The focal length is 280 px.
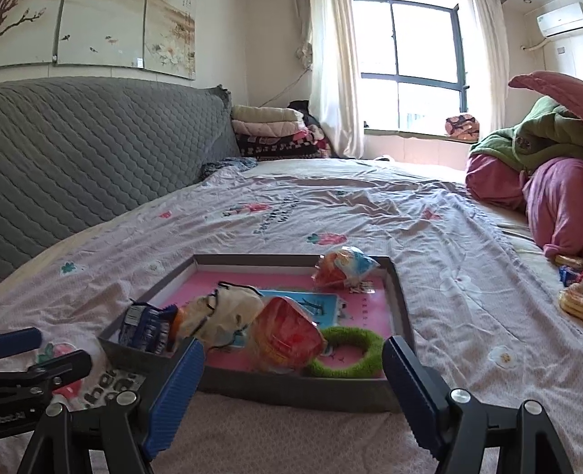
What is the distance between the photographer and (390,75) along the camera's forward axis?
2.94 m

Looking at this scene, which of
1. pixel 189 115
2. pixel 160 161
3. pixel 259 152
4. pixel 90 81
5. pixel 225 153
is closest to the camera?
pixel 90 81

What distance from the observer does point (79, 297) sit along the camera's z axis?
13.82 inches

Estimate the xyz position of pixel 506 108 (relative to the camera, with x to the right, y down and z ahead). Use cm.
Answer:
(224.8, -144.3, 206.2)

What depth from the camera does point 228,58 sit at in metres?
2.17

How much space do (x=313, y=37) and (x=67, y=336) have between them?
2.97m

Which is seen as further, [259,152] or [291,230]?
[259,152]

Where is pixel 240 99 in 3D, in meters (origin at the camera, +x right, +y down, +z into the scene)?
(-0.504, -1.371, 2.500)

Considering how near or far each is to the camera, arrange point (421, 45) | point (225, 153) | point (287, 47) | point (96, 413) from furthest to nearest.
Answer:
point (421, 45), point (287, 47), point (225, 153), point (96, 413)

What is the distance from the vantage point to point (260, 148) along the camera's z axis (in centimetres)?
196.4

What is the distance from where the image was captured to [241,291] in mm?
231

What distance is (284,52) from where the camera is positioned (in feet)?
8.09

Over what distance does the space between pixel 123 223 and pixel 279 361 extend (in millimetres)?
689

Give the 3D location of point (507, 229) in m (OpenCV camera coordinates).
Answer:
(0.534, -0.035, 0.540)

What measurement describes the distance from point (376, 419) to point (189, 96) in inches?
65.96

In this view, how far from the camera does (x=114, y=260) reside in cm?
46.5

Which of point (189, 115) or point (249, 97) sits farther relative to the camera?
point (249, 97)

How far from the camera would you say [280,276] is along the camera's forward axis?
394 mm

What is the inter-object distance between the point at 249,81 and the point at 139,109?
6.576 feet

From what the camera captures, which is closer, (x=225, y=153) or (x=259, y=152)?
(x=225, y=153)

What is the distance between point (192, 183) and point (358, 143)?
1.81 meters

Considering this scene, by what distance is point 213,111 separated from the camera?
1623mm

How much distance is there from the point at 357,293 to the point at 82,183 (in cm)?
88.4
